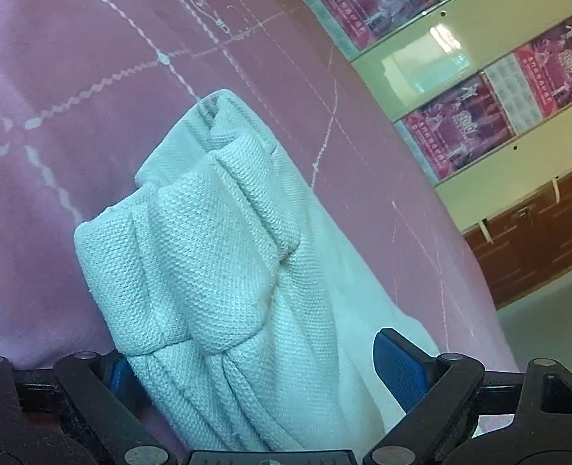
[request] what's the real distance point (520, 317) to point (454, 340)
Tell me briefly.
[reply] Point (520, 317) and point (454, 340) are 303.6 centimeters apart.
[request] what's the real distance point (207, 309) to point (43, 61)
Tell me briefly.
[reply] Point (207, 309) and point (43, 61) are 12.6 centimeters apart.
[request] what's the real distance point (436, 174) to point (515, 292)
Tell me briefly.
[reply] Point (436, 174) and point (515, 292) are 165.4 centimeters apart.
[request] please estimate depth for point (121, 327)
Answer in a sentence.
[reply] The estimated depth of point (121, 327) from the camera is 10.5 centimeters.
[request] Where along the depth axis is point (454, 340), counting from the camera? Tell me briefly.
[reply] Point (454, 340) is at a depth of 56.9 centimeters.
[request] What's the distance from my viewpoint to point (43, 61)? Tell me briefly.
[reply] Judging by eye, point (43, 61) is 14.5 centimeters from the camera.
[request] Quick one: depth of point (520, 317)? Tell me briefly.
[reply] Point (520, 317) is at a depth of 304.7 centimeters.
